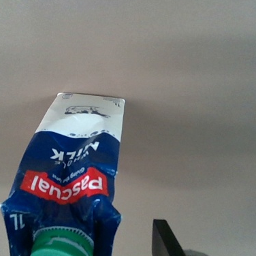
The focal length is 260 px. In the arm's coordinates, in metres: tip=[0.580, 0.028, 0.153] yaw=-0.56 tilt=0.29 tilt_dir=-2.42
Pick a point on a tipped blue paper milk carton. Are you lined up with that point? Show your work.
Tipped blue paper milk carton: at (68, 190)
Where the gripper would land: (77, 225)
Error right in the picture ≈ -0.004 m
Error up in the picture ≈ 0.028 m
Picture right, in the arm's axes = (cos(yaw), sin(yaw)) = (cos(-0.56), sin(-0.56)) = (0.847, -0.531)
Picture up, in the arm's axes = (-sin(yaw), cos(yaw)) = (0.531, 0.847)
Move = error right * picture right + error up * picture up = -0.004 * (0.847, -0.531) + 0.028 * (0.531, 0.847) = (0.011, 0.026) m
Target = tip + move = (0.580, 0.028) + (0.011, 0.026) = (0.591, 0.054) m
Distance to move = sqrt(0.011^2 + 0.026^2) = 0.028 m
Lined up (within 0.02 m)? 0.028 >= 0.02, so no
